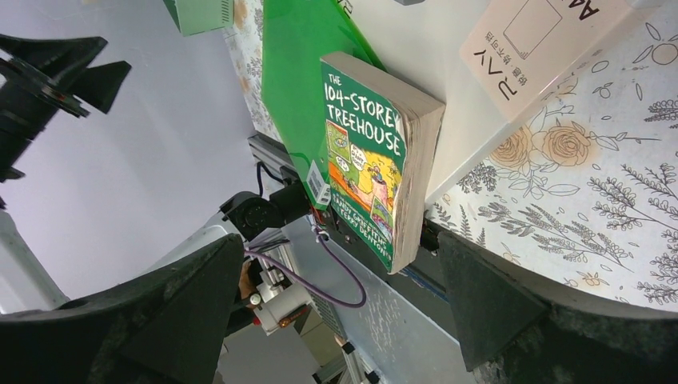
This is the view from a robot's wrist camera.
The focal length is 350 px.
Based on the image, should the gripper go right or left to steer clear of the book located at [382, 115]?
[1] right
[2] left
2
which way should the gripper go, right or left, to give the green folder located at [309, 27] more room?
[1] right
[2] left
1
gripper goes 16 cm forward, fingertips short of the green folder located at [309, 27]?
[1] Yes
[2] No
1
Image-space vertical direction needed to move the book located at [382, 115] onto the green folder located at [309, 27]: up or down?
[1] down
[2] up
2
